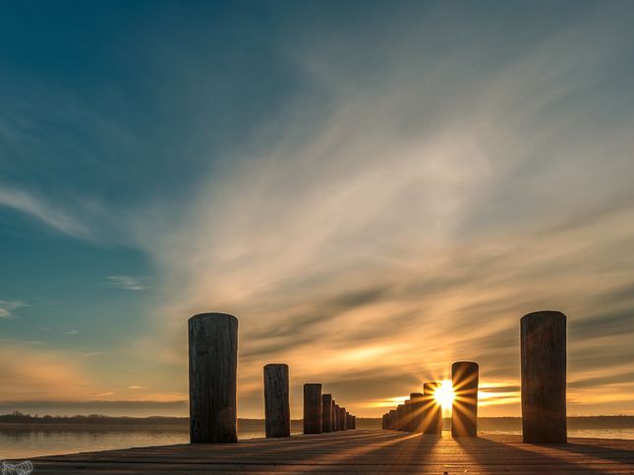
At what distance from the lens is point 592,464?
11.8 ft

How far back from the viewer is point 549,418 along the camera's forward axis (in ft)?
20.7

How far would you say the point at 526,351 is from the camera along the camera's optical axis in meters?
6.45

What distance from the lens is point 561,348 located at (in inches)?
249

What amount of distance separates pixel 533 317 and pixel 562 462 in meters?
2.85

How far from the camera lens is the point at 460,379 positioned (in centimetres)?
925

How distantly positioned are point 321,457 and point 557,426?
3171 millimetres

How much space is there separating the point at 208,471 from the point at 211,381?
9.75 feet

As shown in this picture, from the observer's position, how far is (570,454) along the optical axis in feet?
14.9

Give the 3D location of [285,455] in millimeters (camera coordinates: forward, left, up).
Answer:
(4705, 249, -1768)

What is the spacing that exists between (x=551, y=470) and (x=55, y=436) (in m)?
57.9

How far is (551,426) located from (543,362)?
0.71 m

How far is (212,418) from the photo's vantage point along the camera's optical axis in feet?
20.7

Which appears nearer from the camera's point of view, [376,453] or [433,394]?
[376,453]

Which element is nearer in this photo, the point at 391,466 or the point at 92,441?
the point at 391,466

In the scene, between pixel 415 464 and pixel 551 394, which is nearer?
pixel 415 464

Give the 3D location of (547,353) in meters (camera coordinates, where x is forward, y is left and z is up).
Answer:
(6.30, -2.54, -1.29)

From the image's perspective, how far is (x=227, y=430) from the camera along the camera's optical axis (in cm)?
633

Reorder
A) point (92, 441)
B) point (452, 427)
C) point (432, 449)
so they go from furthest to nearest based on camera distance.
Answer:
1. point (92, 441)
2. point (452, 427)
3. point (432, 449)

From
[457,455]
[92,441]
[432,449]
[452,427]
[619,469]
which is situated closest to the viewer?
[619,469]

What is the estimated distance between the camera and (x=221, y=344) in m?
6.40

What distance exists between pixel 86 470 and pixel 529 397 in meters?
4.84

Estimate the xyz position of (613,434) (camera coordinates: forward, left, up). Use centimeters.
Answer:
(3905, -2053, -1364)
